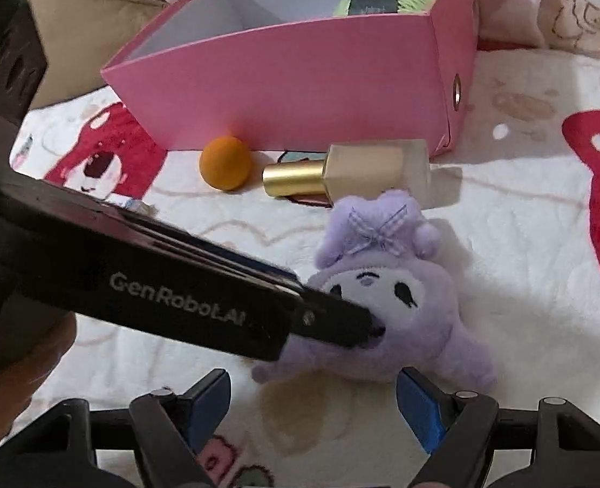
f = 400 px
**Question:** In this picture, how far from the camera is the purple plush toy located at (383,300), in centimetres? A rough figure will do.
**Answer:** Roughly 17 centimetres from the viewpoint.

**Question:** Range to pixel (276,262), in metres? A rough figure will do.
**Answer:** Its depth is about 0.25 metres.

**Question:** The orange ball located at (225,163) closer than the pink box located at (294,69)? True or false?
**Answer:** false

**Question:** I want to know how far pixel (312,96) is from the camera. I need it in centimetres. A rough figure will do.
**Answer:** The camera is 26 centimetres from pixel (312,96).

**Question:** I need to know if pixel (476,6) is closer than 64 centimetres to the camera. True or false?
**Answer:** true

